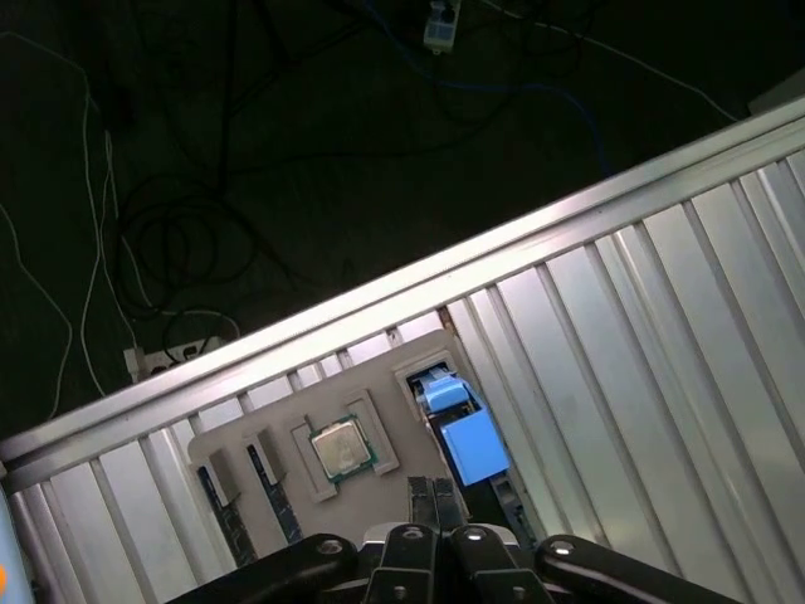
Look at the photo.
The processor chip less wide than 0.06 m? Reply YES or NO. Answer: YES
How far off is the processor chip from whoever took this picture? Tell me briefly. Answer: It's 0.342 m away.
